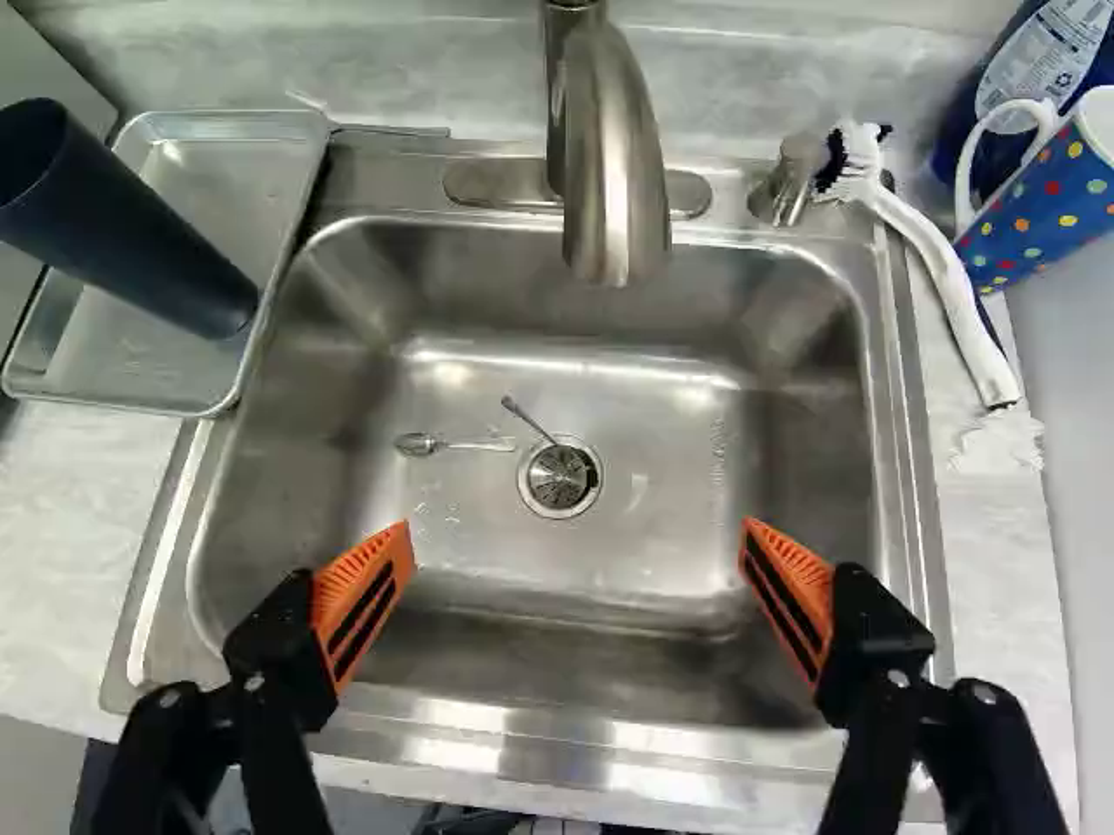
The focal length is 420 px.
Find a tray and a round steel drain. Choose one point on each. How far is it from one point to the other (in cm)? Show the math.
Tray: at (234, 173), depth ~ 42.3 cm
Round steel drain: at (559, 477), depth ~ 53.6 cm
Gap across the image ~ 46.9 cm
Depth gap = 53.6 - 42.3 = 11.3 cm
Distance = sqrt(gap across the image**2 + depth gap**2) = sqrt(46.9**2 + 11.3**2) = 48.2 cm
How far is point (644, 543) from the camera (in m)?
0.513
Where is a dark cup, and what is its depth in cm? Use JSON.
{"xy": [148, 270], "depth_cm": 28.1}
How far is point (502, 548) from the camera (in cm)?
51.6
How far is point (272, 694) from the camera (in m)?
0.101
